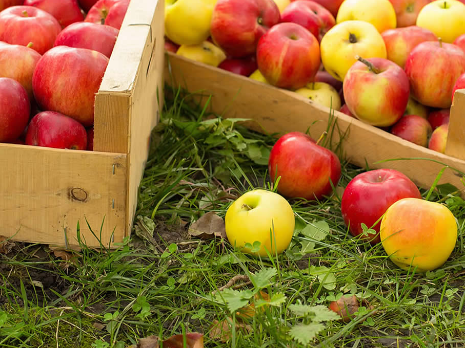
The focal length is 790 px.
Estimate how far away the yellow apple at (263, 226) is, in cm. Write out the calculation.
Edges: (224, 222), (294, 222)
True span ≈ 23.1 cm
Span in the image = 294 - 224 = 70 px
Depth = focal length * true span / span in the image = 790 * 23.1 / 70 = 260.7 cm
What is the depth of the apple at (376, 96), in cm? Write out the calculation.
Edges: (376, 57), (376, 126)
True span ≈ 26.7 cm
Span in the image = 126 - 57 = 69 px
Depth = focal length * true span / span in the image = 790 * 26.7 / 69 = 305.7 cm
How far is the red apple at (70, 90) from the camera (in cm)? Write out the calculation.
Edges: (80, 47), (63, 114)
True span ≈ 22.7 cm
Span in the image = sqrt((80 - 63)^2 + (114 - 47)^2) = 69 px
Depth = focal length * true span / span in the image = 790 * 22.7 / 69 = 259.9 cm
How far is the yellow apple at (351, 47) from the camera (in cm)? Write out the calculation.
Edges: (322, 63), (379, 33)
True span ≈ 27.1 cm
Span in the image = sqrt((379 - 322)^2 + (63 - 33)^2) = 64 px
Depth = focal length * true span / span in the image = 790 * 27.1 / 64 = 334.5 cm
